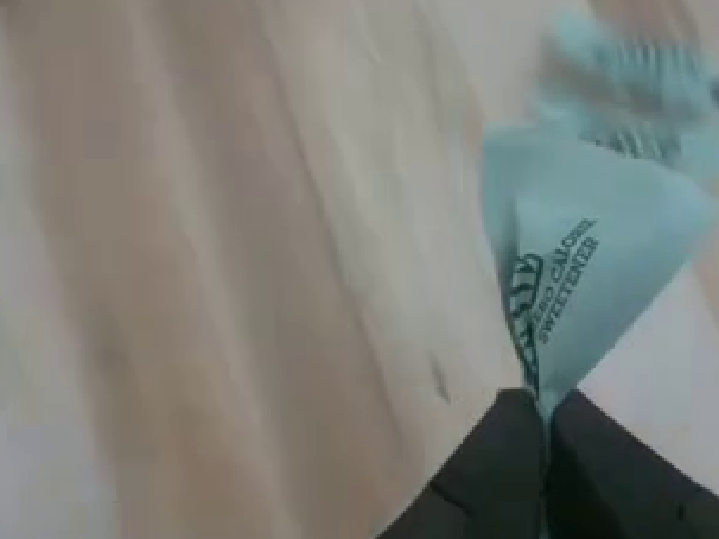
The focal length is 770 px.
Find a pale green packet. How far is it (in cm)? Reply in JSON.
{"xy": [596, 219], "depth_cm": 10.7}
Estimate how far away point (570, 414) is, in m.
0.097
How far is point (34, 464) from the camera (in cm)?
20.6
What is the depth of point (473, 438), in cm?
8.9
